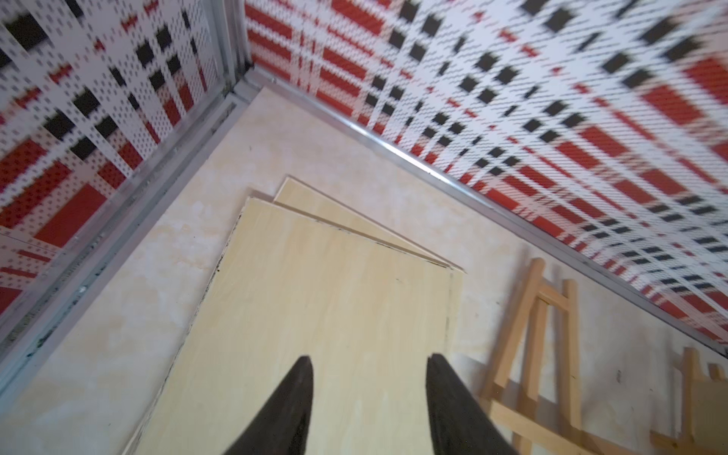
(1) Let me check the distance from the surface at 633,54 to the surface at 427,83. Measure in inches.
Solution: 8.4 in
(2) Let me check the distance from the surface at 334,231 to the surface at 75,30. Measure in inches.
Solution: 11.4 in
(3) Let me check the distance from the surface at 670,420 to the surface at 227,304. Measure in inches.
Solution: 29.2 in
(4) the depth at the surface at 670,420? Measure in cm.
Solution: 44.4 cm
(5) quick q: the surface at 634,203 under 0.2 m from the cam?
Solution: no
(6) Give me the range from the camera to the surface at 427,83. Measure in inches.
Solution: 14.3 in
